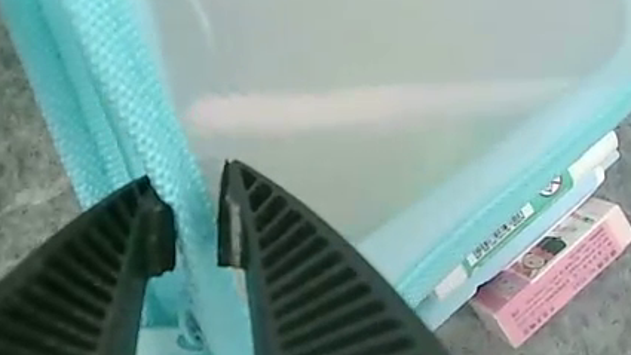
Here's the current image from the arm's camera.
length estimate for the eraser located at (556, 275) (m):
0.061
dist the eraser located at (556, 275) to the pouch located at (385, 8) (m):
0.111
